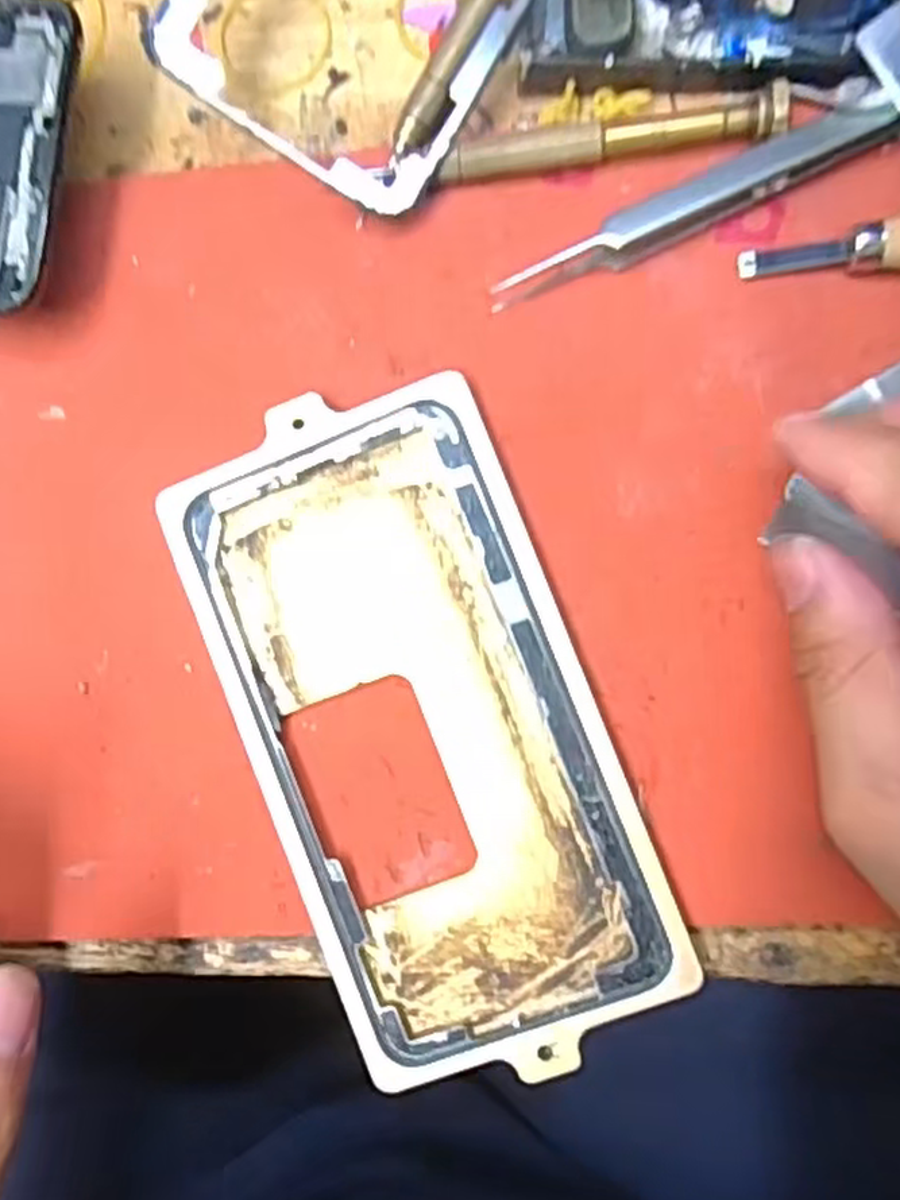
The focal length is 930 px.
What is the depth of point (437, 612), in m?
0.23
